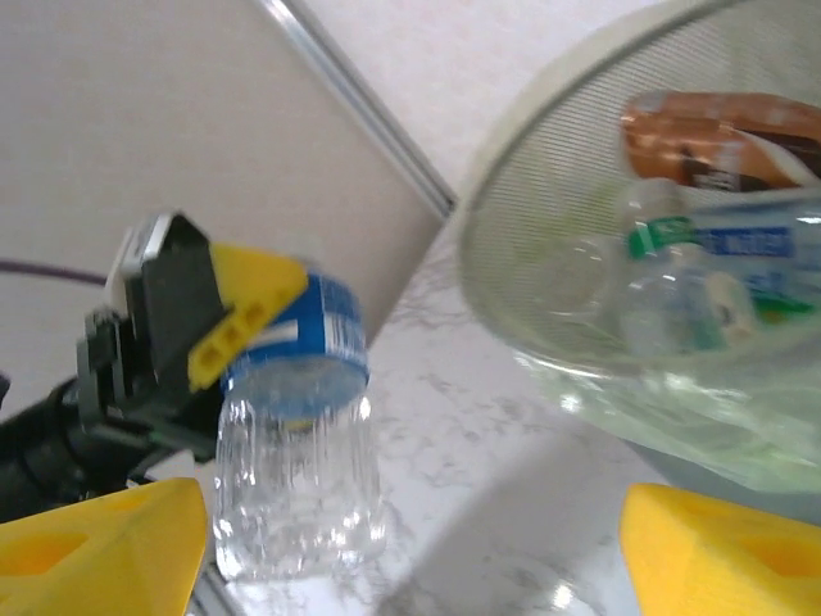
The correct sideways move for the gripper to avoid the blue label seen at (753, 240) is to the left.
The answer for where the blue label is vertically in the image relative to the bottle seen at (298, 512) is up.
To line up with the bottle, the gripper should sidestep left.
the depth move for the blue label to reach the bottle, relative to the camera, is closer
